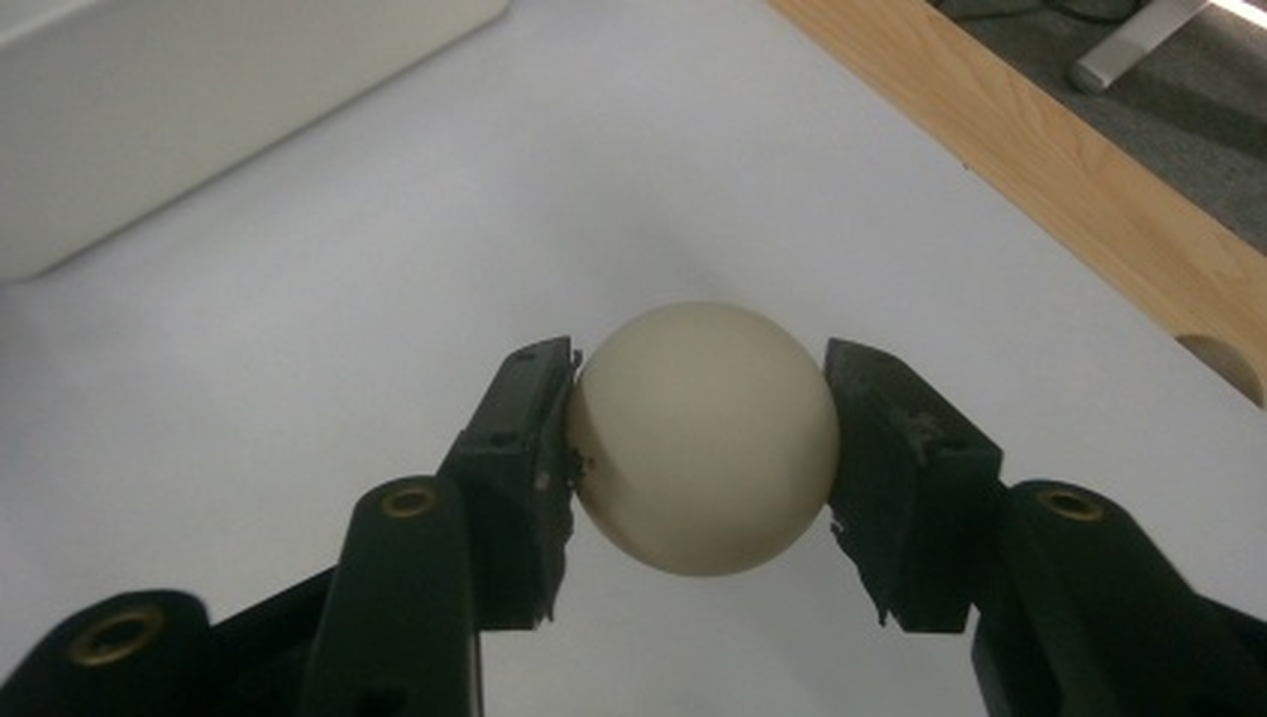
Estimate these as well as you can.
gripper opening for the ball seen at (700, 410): 3.6 centimeters
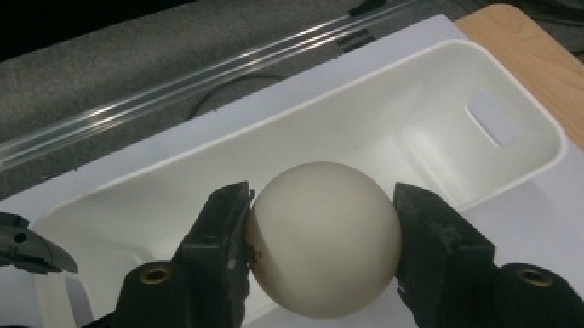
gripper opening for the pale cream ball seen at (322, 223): 3.7 centimeters
